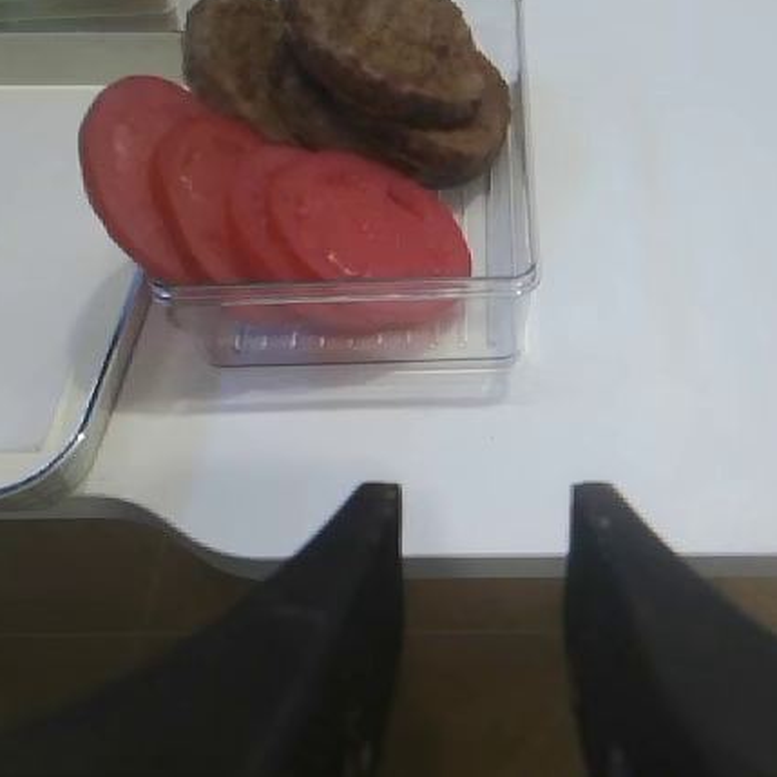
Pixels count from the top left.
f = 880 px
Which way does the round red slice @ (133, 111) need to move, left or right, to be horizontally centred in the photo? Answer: Right.
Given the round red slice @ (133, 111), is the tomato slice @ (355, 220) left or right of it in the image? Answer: Right.
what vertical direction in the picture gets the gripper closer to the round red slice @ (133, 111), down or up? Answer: Up.
